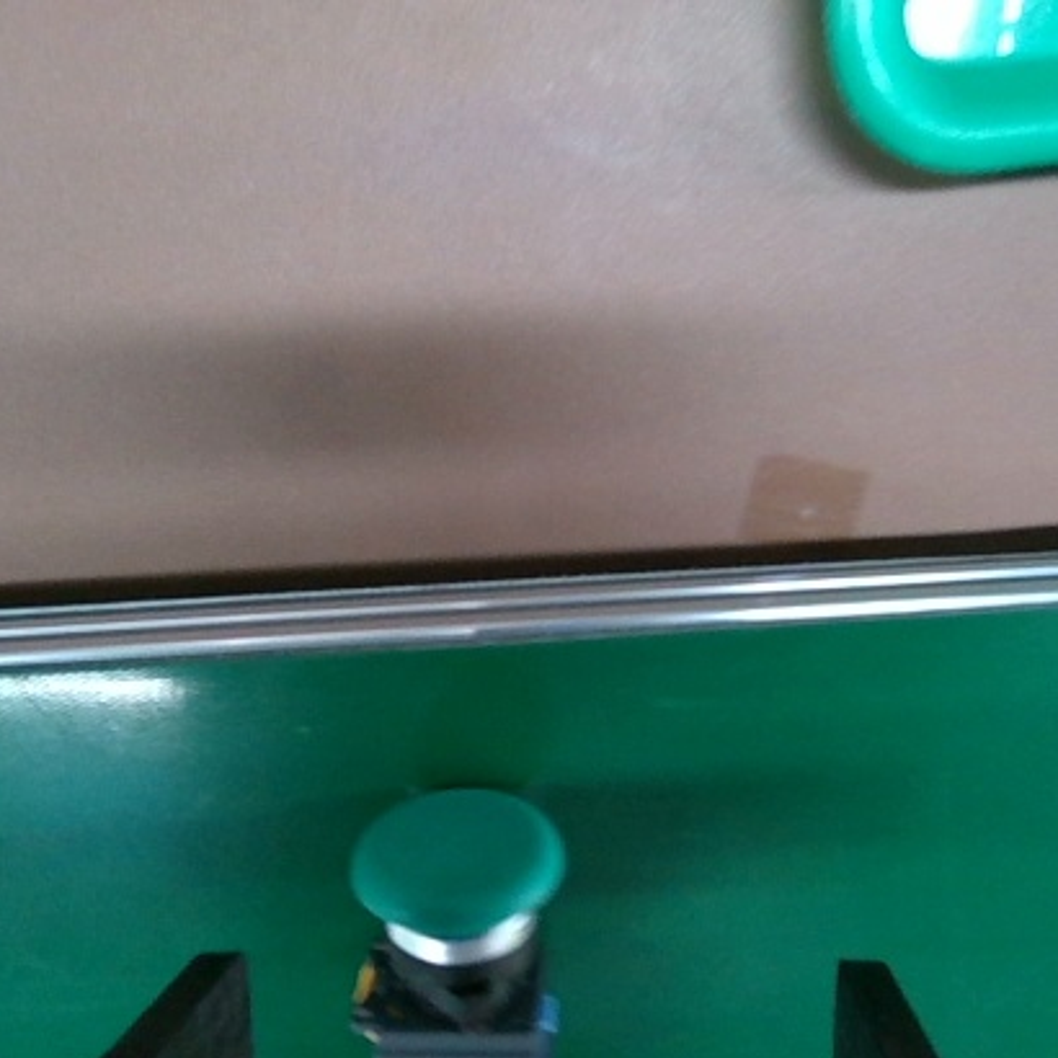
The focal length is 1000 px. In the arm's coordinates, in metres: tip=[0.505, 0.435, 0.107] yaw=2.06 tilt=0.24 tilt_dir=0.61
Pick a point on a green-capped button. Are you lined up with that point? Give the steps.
Green-capped button: at (452, 863)
Where the gripper would land: (555, 862)
Offset right in the picture ≈ -0.020 m
Offset up in the picture ≈ 0.001 m
Picture right, in the arm's axes = (cos(yaw), sin(yaw)) = (cos(2.06), sin(2.06)) = (-0.470, 0.883)
Picture up, in the arm's axes = (-sin(yaw), cos(yaw)) = (-0.883, -0.470)
Move = offset right × picture right + offset up × picture up = -0.020 × (-0.470, 0.883) + 0.001 × (-0.883, -0.470) = (0.009, -0.018) m
Target = tip + move = (0.505, 0.435) + (0.009, -0.018) = (0.514, 0.417) m
Distance to move = √(0.009² + (-0.018)²) = 0.02012 m
Lined up (within 0.02 m)? 0.02012 ≥ 0.02, so no
